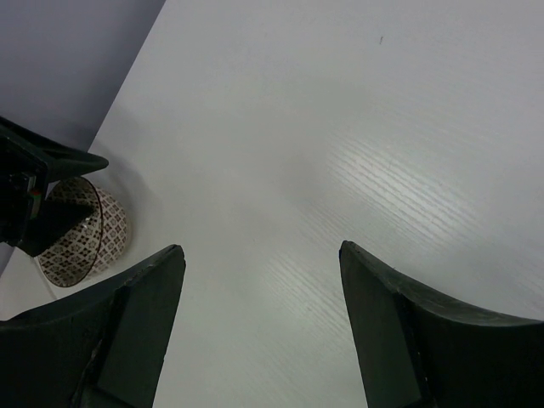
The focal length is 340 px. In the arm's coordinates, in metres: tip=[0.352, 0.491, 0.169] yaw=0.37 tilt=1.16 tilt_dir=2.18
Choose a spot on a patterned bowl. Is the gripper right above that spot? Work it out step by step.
Patterned bowl: pixel (95, 242)
Spot straight below the gripper: (349, 262)
Error right in the image ≈ -0.246 m
Error up in the image ≈ 0.028 m
Image right, in the arm's axes = (cos(yaw), sin(yaw)) = (cos(0.37), sin(0.37)) = (0.932, 0.362)
Image up, in the arm's axes = (-sin(yaw), cos(yaw)) = (-0.362, 0.932)
Move = error right × image right + error up × image up = -0.246 × (0.932, 0.362) + 0.028 × (-0.362, 0.932) = (-0.239, -0.063) m
New position = tip + move = (0.352, 0.491) + (-0.239, -0.063) = (0.113, 0.428) m
Length of the move = √((-0.239)² + (-0.063)²) = 0.247 m
Lined up (within 0.02 m)? 0.247 ≥ 0.02, so no
